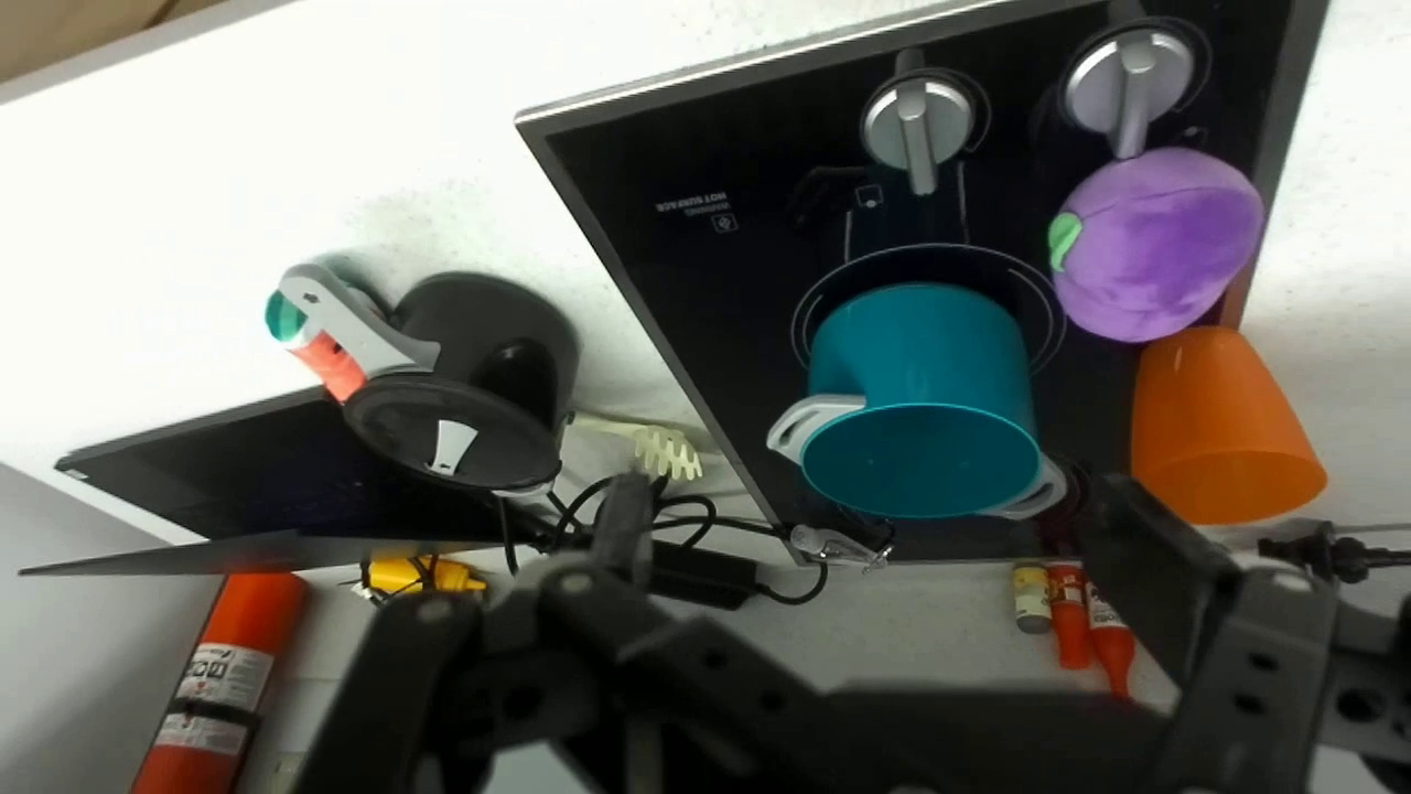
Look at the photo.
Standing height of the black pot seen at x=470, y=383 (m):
0.092
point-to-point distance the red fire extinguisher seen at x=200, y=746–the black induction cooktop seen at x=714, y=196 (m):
0.798
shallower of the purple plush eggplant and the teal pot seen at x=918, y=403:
purple plush eggplant
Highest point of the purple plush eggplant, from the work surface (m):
0.069
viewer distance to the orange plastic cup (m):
0.359
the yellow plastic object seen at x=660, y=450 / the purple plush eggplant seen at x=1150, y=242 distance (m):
0.344
